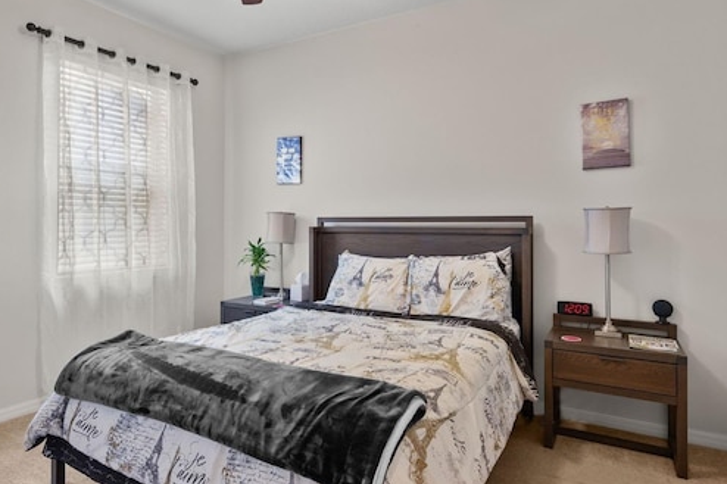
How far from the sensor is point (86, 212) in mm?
3224

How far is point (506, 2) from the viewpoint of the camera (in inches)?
126

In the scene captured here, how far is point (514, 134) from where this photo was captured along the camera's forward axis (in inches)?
126

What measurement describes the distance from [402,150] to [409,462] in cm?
254

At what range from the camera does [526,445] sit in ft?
8.88

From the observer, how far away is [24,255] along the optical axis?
9.72ft

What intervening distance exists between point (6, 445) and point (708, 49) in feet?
14.3

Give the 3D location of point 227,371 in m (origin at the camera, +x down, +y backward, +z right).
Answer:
(0.46, -1.72, -0.48)

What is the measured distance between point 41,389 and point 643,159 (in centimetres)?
394

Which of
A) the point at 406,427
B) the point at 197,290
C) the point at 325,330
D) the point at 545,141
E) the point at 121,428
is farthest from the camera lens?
the point at 197,290

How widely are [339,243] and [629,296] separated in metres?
1.94

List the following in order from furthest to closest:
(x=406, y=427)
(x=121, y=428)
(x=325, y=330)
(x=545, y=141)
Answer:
(x=545, y=141)
(x=325, y=330)
(x=121, y=428)
(x=406, y=427)

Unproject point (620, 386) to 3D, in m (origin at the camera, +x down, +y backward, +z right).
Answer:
(0.71, -2.47, 1.25)

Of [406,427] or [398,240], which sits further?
[398,240]

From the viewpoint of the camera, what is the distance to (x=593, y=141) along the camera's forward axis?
2946 millimetres

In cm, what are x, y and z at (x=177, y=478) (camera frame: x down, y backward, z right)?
(78, -158, -61)

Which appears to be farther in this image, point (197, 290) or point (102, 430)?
point (197, 290)

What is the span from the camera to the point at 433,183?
137 inches

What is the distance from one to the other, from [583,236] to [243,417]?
2.32 metres

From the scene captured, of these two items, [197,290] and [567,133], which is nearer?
[567,133]

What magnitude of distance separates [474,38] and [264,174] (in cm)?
201

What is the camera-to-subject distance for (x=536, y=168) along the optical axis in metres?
3.13

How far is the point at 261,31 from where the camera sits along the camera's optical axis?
12.5 feet
